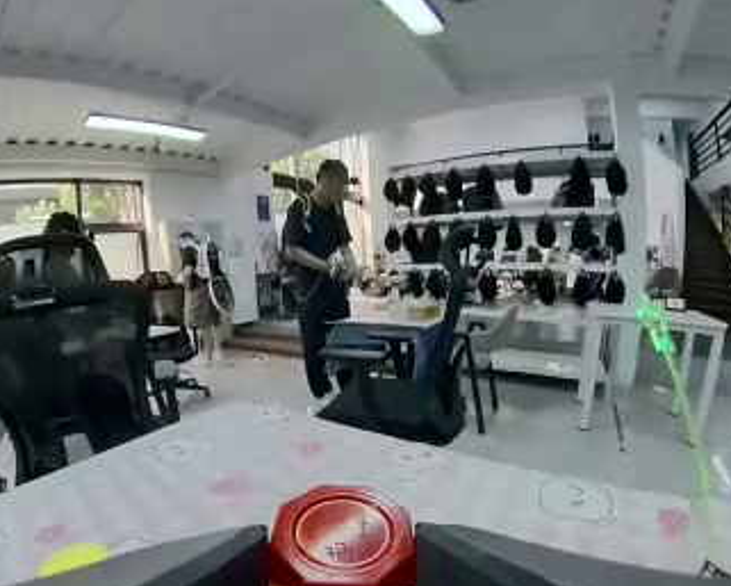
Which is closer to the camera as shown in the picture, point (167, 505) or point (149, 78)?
point (167, 505)

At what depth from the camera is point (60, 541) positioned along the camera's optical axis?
0.682ft

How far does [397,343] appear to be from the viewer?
1.874 m

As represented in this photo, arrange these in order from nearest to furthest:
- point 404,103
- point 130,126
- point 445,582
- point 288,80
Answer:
point 445,582 → point 130,126 → point 288,80 → point 404,103

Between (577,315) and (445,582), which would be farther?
(577,315)

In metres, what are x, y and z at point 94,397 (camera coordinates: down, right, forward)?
(0.246, -0.705, 0.715)

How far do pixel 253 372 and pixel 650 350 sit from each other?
4021 millimetres

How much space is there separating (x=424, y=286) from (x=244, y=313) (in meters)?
3.274

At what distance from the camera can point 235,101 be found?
336.1cm

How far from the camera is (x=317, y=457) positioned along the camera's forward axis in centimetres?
40.0

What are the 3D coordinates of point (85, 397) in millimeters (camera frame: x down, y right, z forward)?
(242, -721, 697)

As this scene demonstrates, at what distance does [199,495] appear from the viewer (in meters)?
0.310

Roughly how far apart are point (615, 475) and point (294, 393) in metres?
2.394

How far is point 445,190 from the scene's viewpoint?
10.109ft

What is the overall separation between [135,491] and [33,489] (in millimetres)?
161

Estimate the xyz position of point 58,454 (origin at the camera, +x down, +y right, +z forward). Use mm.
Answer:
(384, -797, 628)

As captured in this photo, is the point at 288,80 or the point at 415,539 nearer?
the point at 415,539

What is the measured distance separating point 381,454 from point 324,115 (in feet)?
14.542

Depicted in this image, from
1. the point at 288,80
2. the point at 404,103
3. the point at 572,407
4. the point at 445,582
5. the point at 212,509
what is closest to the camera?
the point at 445,582

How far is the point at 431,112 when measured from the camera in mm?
3618

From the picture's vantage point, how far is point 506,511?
0.924ft

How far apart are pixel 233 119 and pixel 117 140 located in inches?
65.40

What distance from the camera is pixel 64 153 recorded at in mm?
3244
